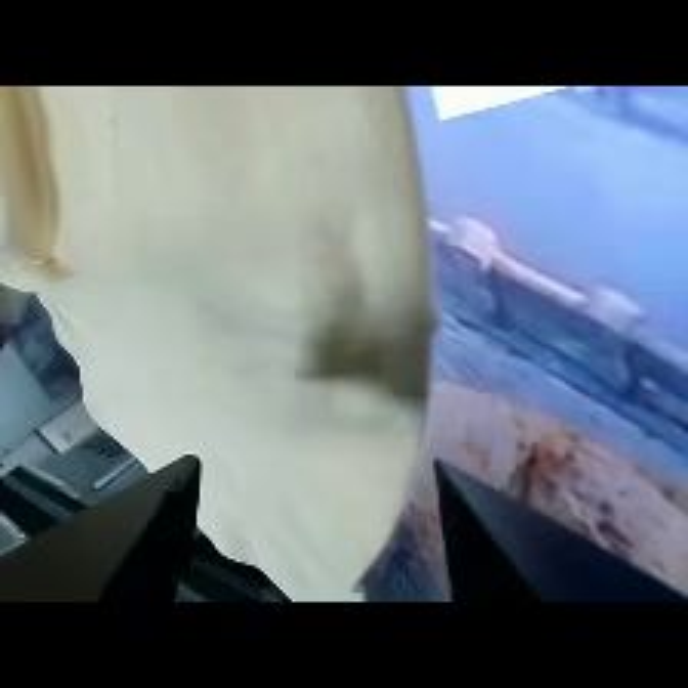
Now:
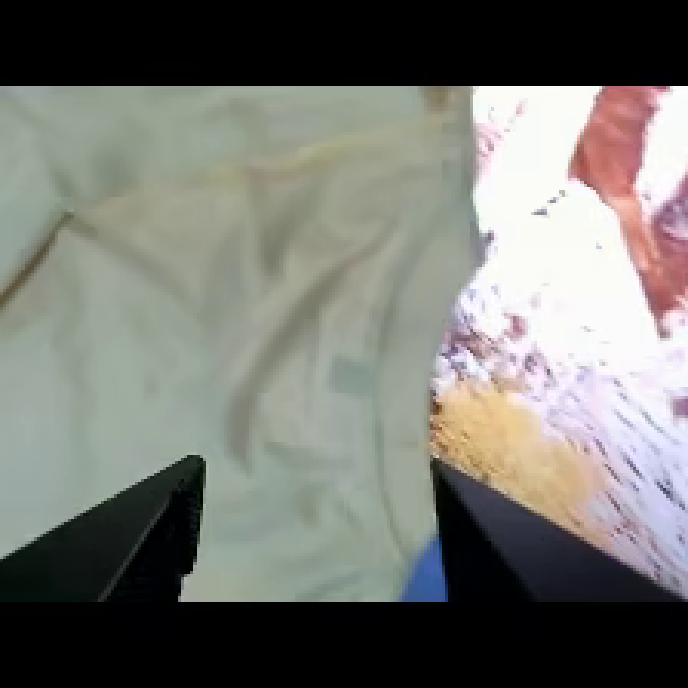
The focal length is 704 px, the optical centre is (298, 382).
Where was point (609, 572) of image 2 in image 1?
on the gripper
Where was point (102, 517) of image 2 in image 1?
on the gripper
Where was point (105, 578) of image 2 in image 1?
on the gripper
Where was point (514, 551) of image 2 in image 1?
on the gripper
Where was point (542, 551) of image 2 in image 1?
on the gripper
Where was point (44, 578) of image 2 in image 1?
on the gripper
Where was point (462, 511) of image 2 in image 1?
on the gripper
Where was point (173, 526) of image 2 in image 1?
on the gripper
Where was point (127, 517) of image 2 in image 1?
on the gripper
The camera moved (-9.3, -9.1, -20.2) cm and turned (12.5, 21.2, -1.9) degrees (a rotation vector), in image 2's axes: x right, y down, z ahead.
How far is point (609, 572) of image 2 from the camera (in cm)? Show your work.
Same point in image 1: it moves with the camera, so can't triangulate
Estimated depth: about 13.1 cm
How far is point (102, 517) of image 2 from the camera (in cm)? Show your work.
Same point in image 1: it moves with the camera, so can't triangulate
Estimated depth: about 15.0 cm
